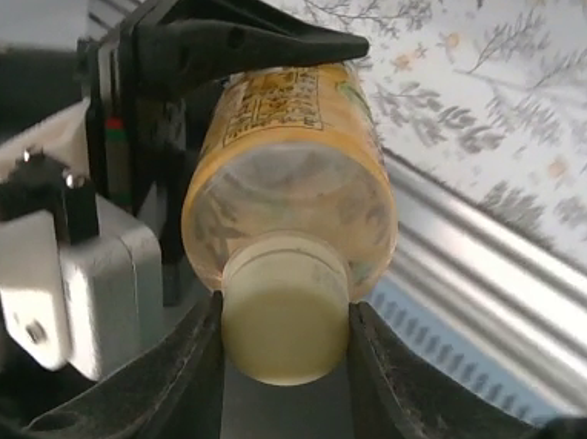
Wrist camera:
1. whats the distance gripper tips -> the white cap @ (286, 286)
Approximately 16 millimetres.
